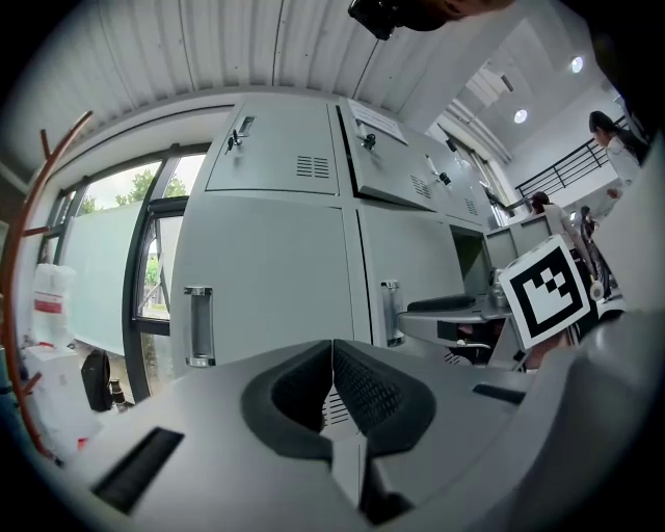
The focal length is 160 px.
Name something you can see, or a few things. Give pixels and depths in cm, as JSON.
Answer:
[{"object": "door handle", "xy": [201, 324], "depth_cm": 16.9}]

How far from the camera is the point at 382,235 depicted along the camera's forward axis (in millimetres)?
299

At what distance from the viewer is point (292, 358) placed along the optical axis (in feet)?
0.253

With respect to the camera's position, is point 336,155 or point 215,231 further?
point 336,155

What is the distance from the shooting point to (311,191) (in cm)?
28.6

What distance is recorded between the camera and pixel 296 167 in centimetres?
29.4

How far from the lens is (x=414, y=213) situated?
0.345m

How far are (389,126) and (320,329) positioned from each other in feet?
2.151

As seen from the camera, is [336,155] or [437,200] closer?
[336,155]

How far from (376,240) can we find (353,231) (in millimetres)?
48

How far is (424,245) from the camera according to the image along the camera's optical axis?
0.327m

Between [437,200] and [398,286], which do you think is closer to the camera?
[398,286]

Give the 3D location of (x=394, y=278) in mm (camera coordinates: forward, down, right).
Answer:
(279, 29, 114)

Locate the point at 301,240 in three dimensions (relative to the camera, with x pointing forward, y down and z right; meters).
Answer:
(0.251, -0.037, -0.050)

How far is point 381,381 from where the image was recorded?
0.202ft

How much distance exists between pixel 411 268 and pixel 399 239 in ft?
0.212

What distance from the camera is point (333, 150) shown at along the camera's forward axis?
0.334m

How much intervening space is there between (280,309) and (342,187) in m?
0.261
